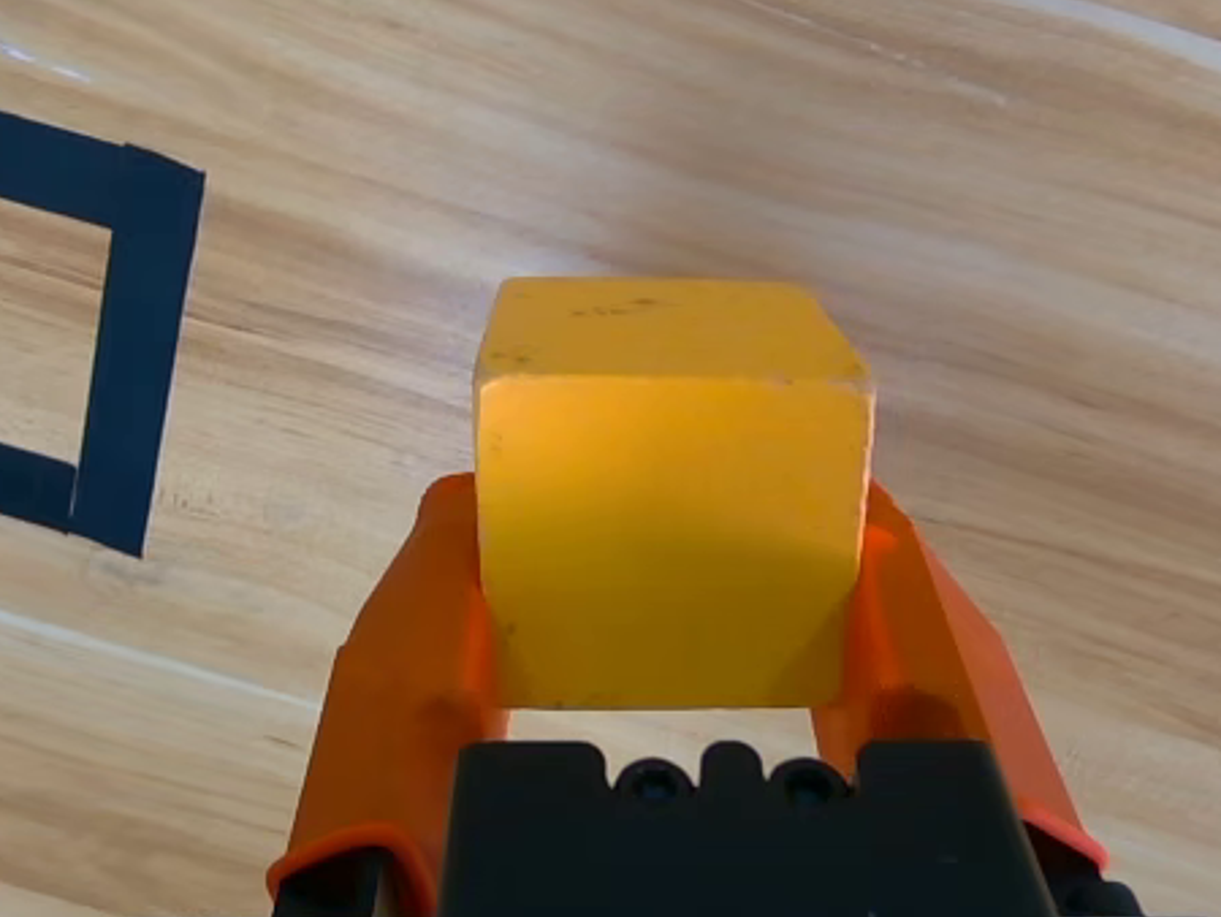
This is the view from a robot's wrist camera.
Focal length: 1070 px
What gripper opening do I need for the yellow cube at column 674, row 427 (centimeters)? The yellow cube at column 674, row 427: about 4.2 centimeters.
